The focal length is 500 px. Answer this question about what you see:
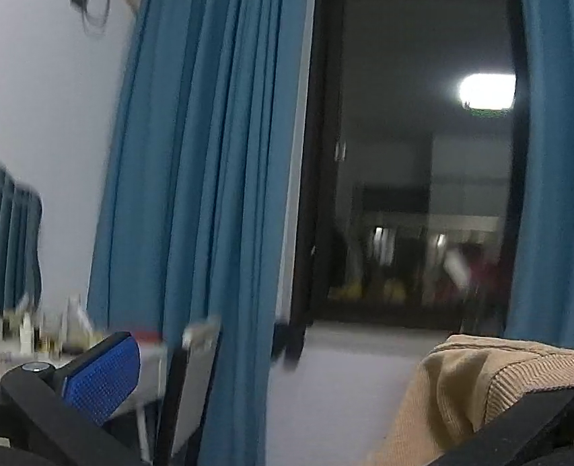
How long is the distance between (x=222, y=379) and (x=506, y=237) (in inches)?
41.30

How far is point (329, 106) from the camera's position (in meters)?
1.84

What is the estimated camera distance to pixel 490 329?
60.87 inches

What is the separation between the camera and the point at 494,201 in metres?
1.62

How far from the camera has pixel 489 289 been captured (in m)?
1.58

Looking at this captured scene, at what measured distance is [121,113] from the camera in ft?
6.08

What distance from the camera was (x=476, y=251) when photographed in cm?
162.8

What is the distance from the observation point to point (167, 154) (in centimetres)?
178.9

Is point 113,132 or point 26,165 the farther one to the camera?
point 113,132

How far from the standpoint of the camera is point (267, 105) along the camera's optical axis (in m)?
1.66

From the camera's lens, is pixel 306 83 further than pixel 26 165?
Yes

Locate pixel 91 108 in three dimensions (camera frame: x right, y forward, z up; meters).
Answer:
(-0.728, 1.753, 0.460)

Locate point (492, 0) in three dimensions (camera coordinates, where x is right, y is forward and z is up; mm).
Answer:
(779, 1670, 882)

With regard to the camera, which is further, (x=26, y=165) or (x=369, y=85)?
(x=369, y=85)

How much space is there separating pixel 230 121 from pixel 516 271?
1.04m

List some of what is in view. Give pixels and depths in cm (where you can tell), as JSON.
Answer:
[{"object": "tan garment", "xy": [522, 370]}, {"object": "chair", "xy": [186, 397], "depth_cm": 117.0}, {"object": "dark window", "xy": [421, 154]}]

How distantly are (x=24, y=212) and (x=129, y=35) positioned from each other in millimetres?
911

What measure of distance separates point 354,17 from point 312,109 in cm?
42.9
